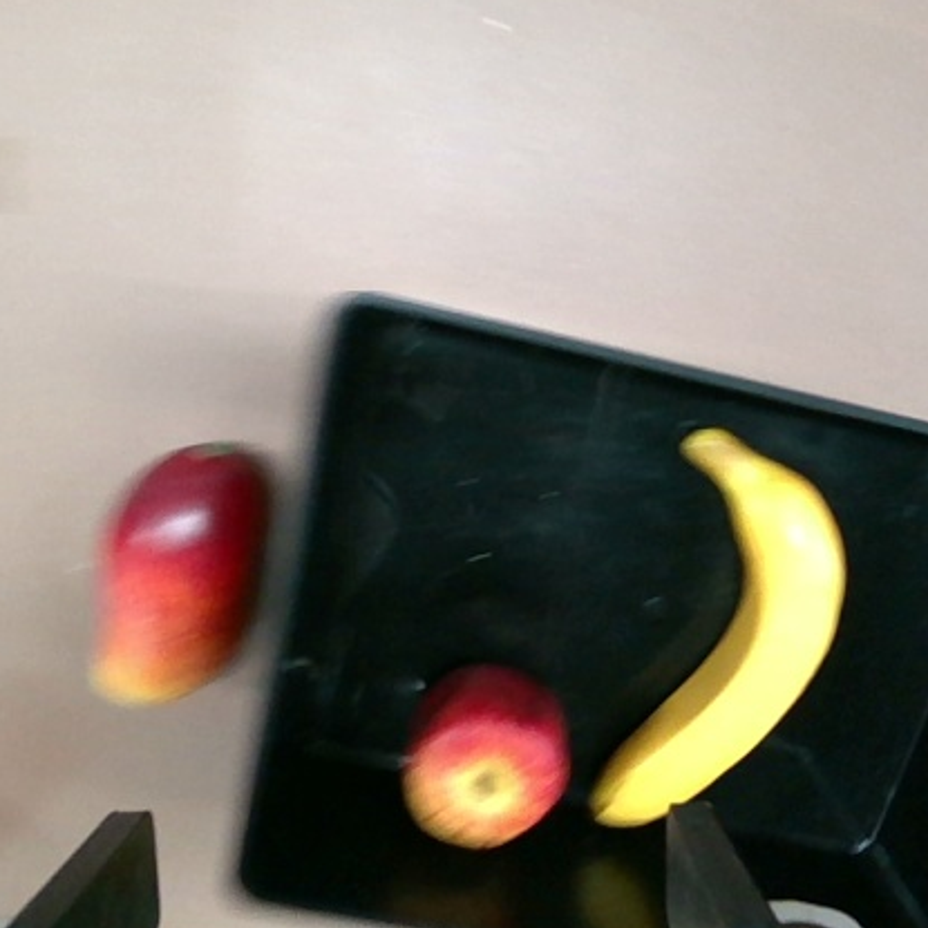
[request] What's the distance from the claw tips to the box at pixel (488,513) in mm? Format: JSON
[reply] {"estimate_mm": 240}
